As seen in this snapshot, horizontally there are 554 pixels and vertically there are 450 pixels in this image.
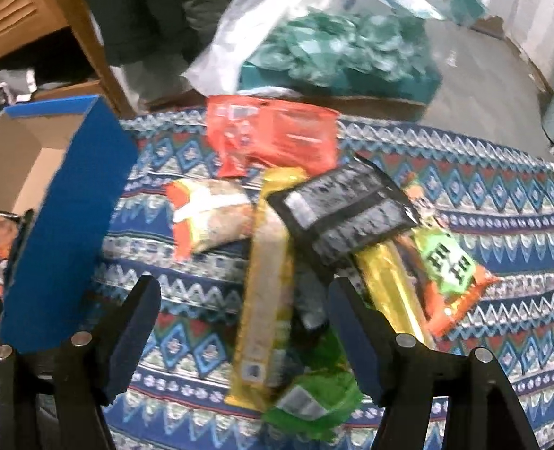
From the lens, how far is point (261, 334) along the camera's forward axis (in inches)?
8.64

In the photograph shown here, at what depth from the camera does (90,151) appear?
0.243 metres

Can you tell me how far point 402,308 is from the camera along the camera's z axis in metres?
0.225

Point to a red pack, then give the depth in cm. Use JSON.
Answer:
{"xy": [281, 134], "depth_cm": 29.4}

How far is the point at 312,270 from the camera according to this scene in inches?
9.80

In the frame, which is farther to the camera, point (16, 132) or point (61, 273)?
point (16, 132)

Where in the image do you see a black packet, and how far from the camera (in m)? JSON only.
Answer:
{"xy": [347, 209], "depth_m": 0.228}

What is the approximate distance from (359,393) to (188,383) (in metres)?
0.150

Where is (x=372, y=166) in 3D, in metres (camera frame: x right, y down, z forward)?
(0.087, -0.051, 0.248)

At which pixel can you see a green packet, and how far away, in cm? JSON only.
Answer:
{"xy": [318, 398], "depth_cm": 18.8}

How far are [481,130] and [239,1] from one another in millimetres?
893

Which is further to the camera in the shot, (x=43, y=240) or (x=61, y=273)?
(x=61, y=273)

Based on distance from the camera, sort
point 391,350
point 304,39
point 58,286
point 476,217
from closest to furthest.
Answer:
point 391,350, point 58,286, point 476,217, point 304,39

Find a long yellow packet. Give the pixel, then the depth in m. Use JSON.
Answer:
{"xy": [266, 304], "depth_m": 0.228}

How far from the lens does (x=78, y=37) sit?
491mm

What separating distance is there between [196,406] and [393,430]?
0.233 m

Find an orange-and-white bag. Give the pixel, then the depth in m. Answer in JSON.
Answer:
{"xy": [210, 214], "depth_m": 0.238}

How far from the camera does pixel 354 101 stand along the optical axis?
0.441m

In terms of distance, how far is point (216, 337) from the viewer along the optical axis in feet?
0.835

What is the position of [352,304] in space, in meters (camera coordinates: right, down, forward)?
(0.026, 0.027, 0.096)

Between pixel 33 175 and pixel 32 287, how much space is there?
26.6cm

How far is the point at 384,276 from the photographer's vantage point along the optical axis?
9.36 inches

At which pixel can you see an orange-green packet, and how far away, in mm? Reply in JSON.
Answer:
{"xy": [451, 275], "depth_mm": 217}
